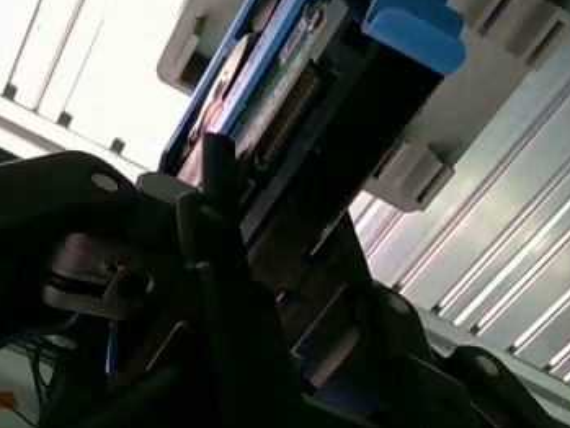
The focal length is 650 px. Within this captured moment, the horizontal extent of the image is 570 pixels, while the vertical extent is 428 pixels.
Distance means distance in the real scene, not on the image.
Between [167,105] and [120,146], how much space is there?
4.7cm

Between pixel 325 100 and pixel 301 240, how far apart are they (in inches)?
1.16

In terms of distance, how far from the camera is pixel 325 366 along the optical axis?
125 millimetres

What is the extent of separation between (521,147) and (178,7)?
0.249 m

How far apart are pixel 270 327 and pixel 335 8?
0.243 ft

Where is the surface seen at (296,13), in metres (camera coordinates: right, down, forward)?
(0.002, -0.049, 0.162)

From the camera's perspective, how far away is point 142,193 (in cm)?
11.8

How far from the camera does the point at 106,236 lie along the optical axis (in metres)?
0.107

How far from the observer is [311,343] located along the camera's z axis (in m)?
0.132

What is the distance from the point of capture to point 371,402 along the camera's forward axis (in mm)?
110

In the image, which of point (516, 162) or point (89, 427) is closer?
point (89, 427)

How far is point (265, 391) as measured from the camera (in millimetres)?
82

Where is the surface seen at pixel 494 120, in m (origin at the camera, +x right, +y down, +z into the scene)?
(0.138, -0.062, 0.450)

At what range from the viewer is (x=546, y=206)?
1.592 ft

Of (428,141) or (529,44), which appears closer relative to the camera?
(529,44)

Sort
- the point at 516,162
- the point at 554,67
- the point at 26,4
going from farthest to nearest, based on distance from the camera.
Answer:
the point at 516,162
the point at 554,67
the point at 26,4

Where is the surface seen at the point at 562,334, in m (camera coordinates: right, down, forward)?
(0.225, 0.098, 0.543)

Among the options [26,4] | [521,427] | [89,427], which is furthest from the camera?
[26,4]

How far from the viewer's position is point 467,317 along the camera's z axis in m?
0.531

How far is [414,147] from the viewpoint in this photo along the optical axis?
44.6cm

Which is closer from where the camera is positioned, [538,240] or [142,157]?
[142,157]

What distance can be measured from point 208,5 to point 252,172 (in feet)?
0.931

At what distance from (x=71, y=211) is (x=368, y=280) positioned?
0.062 metres
